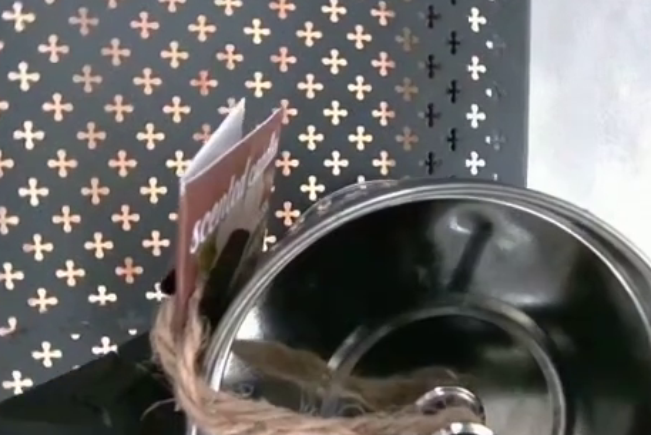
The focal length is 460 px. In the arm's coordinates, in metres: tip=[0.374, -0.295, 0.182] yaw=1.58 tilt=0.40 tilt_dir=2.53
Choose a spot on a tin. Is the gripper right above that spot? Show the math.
Tin: at (466, 344)
Where the gripper would land: (419, 307)
Offset right in the picture ~ 0.004 m
Offset up in the picture ~ -0.004 m
Picture right, in the arm's axes = (cos(yaw), sin(yaw)) = (cos(1.58), sin(1.58)) = (-0.009, 1.000)
Picture up, in the arm's axes = (-sin(yaw), cos(yaw)) = (-1.000, -0.009)
Move = offset right * picture right + offset up * picture up = 0.004 * (-0.009, 1.000) + (-0.004) * (-1.000, -0.009) = (0.004, 0.004) m
Target = tip + move = (0.374, -0.295) + (0.004, 0.004) = (0.378, -0.291) m
Distance to move = sqrt(0.004**2 + 0.004**2) = 0.006 m
Lined up (within 0.02 m)? 0.006 < 0.02, so yes
